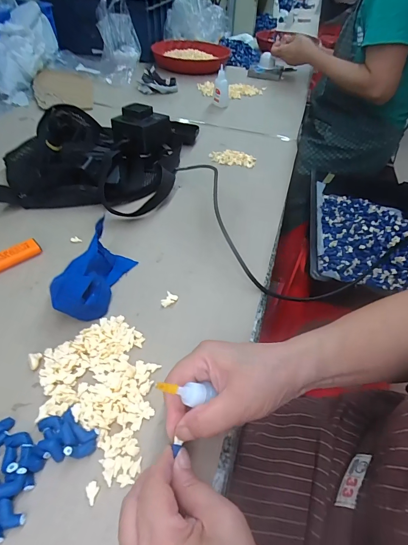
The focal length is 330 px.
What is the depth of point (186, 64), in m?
1.062
